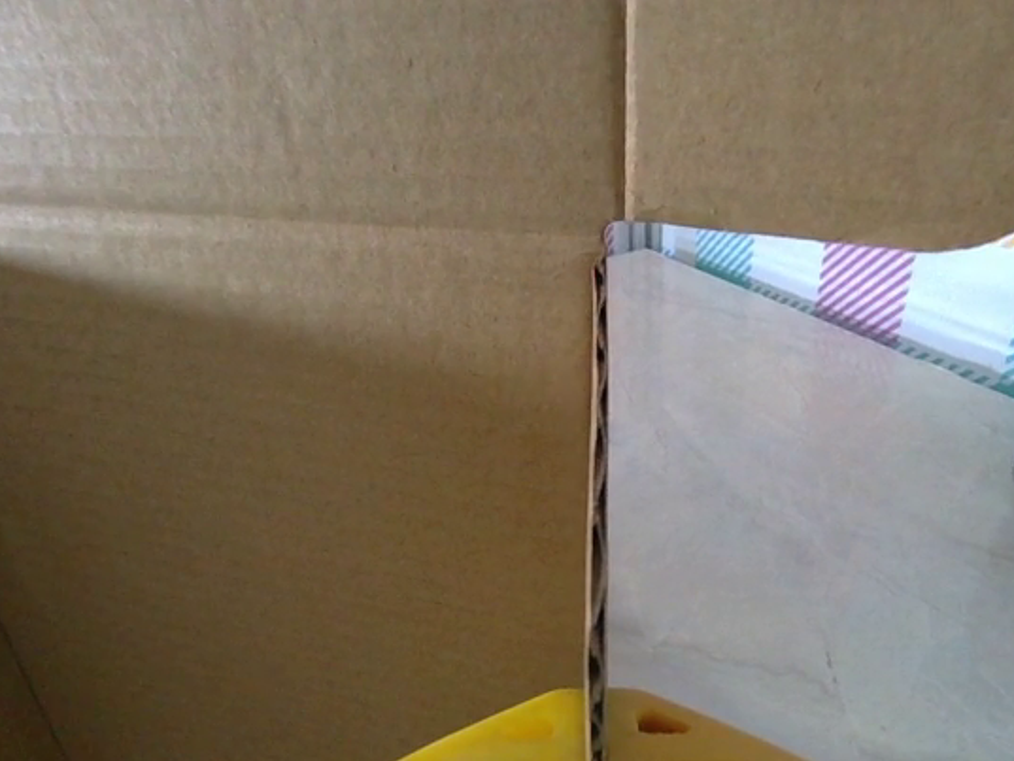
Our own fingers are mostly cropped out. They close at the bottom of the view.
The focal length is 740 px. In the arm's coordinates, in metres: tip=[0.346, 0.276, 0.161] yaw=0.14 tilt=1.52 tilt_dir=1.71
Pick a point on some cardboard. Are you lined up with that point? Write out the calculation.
Cardboard: pixel (297, 374)
Where the gripper would land if it went straight down: below the picture
Gap right in the picture ≈ -0.043 m
Gap up in the picture ≈ 0.036 m
Picture right, in the arm's axes = (cos(yaw), sin(yaw)) = (cos(0.14), sin(0.14)) = (0.990, 0.140)
Picture up, in the arm's axes = (-sin(yaw), cos(yaw)) = (-0.140, 0.990)
Move = gap right × picture right + gap up × picture up = -0.043 × (0.990, 0.140) + 0.036 × (-0.140, 0.990) = (-0.048, 0.030) m
New position = tip + move = (0.346, 0.276) + (-0.048, 0.030) = (0.298, 0.306) m
Length of the move = √((-0.048)² + 0.030²) = 0.057 m
Lined up (within 0.02 m)? 0.057 ≥ 0.02, so no
